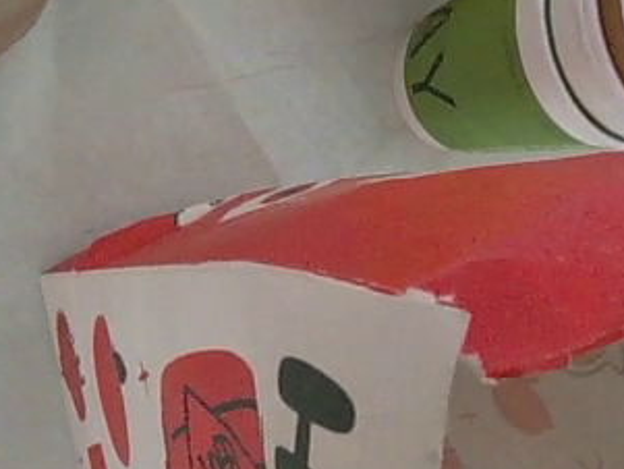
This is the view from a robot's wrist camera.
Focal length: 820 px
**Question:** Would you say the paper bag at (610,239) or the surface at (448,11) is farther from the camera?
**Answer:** The surface at (448,11)

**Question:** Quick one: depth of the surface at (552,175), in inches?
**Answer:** 3.9 inches

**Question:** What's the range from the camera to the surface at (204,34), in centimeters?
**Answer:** 32.7 centimeters

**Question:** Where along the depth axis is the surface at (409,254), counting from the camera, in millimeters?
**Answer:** 79 millimeters

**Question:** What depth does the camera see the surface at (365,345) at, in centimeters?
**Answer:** 7.3 centimeters

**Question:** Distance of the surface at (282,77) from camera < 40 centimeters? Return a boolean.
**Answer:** True

